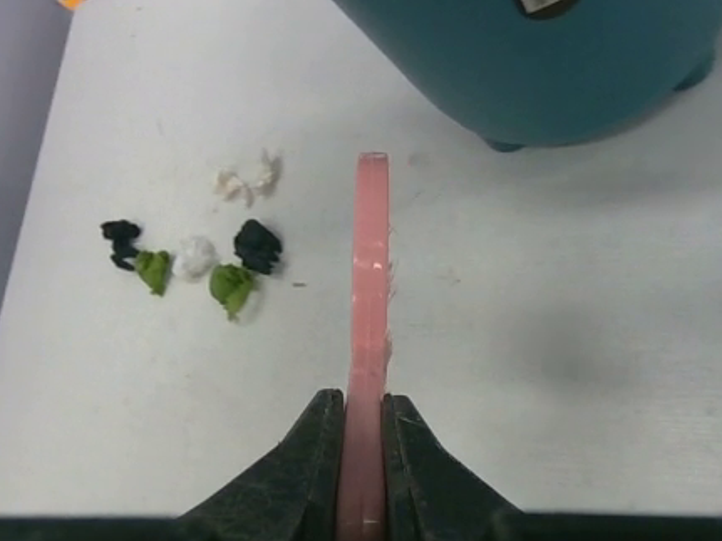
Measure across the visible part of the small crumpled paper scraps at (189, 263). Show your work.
Physical size ≈ 4.0 cm
Endpoints: (176, 277), (209, 244)
Size in the image = √((209 − 176)² + (277 − 244)²) = 47 px
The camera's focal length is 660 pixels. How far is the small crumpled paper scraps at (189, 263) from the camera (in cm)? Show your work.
Distance = focal length × physical size / size in the image = 660 × 4.0 / 47 = 56.2 cm
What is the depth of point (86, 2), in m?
0.761
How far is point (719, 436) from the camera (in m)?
0.342
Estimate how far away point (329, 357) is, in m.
0.476
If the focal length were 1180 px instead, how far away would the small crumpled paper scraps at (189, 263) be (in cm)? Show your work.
Distance = focal length × physical size / size in the image = 1180 × 4.0 / 47 = 100.4 cm
